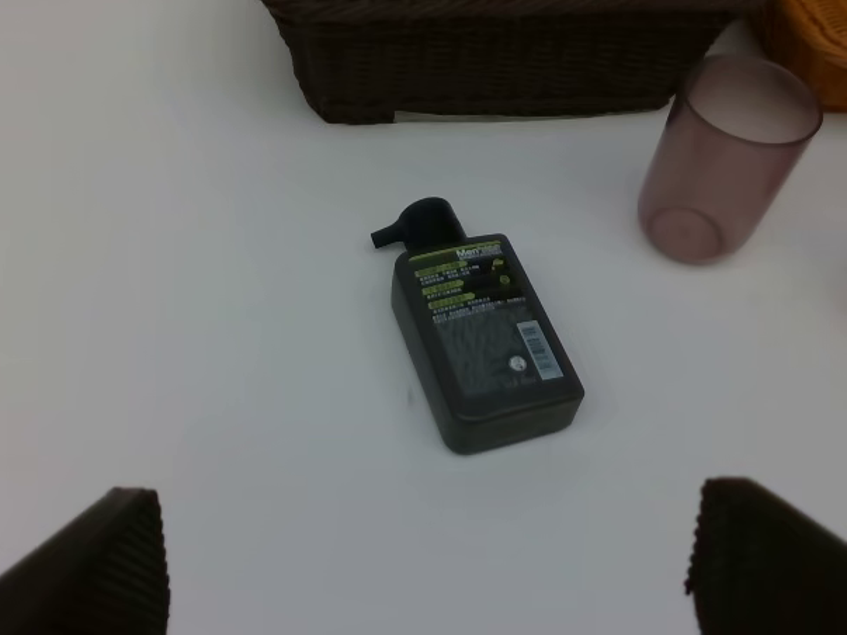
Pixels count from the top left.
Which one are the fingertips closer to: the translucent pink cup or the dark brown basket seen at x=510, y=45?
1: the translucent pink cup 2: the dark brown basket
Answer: 1
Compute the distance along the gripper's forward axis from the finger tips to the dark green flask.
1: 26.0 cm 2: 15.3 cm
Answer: 1
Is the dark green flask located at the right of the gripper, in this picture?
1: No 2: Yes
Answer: 2
